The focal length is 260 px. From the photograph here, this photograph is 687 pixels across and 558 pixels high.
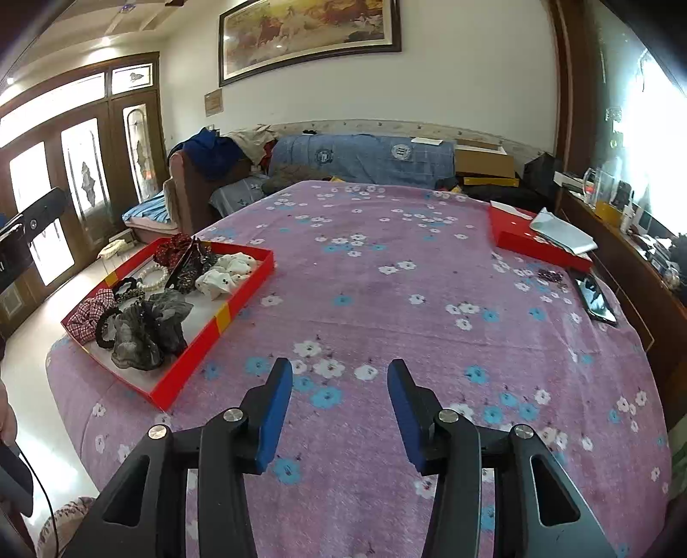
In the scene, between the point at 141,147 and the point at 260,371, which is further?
the point at 141,147

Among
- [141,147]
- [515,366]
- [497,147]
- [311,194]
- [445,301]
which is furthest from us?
[141,147]

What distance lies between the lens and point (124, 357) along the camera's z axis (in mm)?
193

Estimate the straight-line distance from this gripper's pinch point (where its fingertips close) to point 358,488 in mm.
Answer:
105

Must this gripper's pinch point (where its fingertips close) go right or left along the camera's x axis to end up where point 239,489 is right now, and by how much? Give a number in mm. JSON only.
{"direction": "left", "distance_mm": 25}

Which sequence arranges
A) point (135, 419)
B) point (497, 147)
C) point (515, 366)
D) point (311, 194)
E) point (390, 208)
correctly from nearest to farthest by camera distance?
point (135, 419)
point (515, 366)
point (390, 208)
point (311, 194)
point (497, 147)

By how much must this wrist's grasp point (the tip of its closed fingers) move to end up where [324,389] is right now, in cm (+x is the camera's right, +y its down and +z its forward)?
(-1.4, 4.7, 9.5)

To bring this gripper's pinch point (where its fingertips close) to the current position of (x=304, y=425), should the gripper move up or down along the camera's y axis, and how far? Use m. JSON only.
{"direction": "down", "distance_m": 0.069}

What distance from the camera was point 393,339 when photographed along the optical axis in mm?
272

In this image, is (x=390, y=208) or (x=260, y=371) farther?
(x=390, y=208)

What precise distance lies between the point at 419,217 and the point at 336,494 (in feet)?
1.790

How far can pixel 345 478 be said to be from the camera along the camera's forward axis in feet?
0.522

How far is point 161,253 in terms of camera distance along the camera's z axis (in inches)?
14.20

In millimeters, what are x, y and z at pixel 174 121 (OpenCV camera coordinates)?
(-2200, -2336, 2437)

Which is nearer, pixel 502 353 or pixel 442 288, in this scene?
pixel 502 353

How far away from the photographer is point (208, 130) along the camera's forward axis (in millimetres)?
1508

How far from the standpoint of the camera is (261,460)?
61mm

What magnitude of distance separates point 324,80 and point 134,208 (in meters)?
2.470

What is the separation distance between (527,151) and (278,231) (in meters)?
1.838

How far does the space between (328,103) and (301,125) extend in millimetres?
321

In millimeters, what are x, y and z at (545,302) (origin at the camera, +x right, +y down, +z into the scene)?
(312, 10, 310)

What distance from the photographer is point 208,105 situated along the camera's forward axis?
2.144m

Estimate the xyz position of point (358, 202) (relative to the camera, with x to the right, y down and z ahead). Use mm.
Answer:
(48, -232, 629)

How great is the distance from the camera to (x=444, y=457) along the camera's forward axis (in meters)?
0.060

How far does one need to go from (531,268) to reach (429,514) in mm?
438

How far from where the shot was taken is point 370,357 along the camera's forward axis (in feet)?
0.835

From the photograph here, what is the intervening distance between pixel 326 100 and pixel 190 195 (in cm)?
131.1
